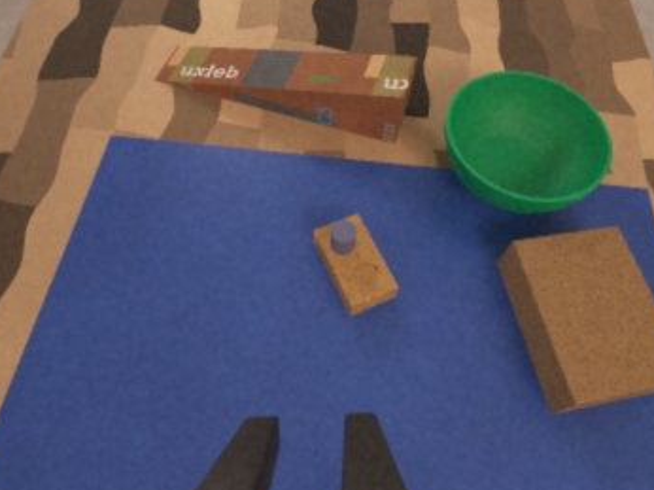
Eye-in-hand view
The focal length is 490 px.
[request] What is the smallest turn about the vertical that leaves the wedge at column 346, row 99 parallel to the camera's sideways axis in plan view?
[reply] 18°.
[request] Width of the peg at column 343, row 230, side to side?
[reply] 1.7 centimeters.
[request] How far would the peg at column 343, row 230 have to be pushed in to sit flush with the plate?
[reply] 1.8 centimeters.
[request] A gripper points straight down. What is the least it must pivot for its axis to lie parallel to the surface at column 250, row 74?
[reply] 76°.
